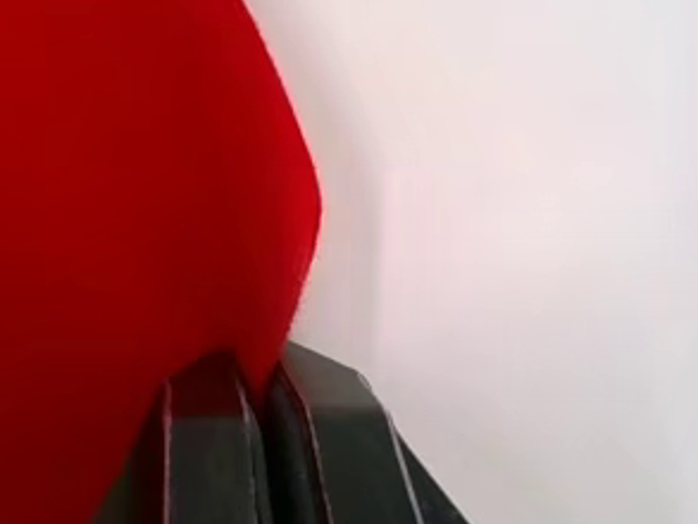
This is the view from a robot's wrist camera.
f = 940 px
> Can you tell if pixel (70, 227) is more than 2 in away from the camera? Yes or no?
yes
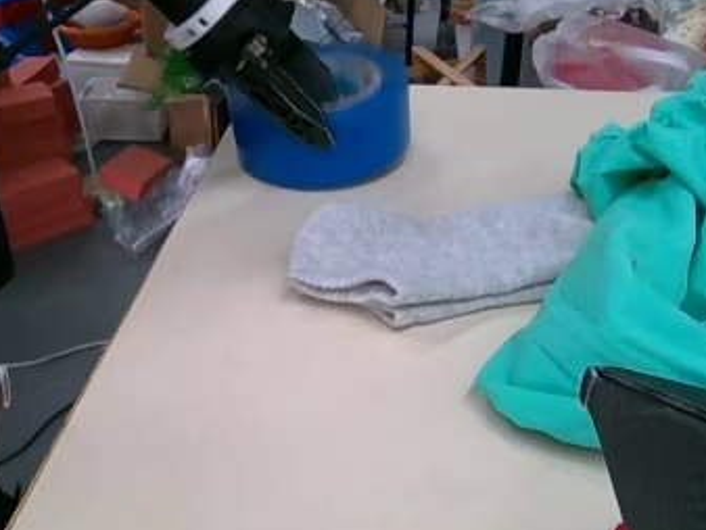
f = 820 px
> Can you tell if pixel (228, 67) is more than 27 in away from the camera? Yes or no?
no
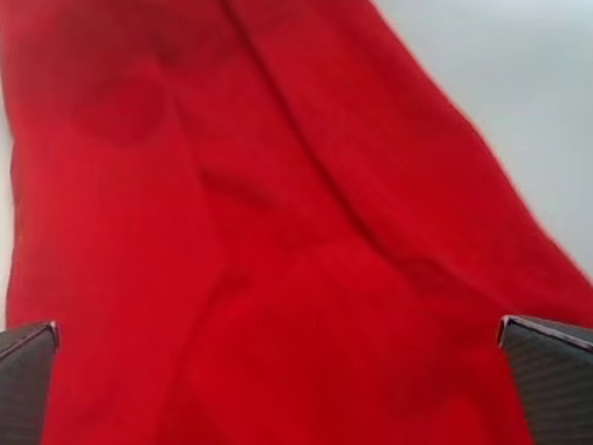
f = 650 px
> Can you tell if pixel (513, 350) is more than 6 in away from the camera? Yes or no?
no
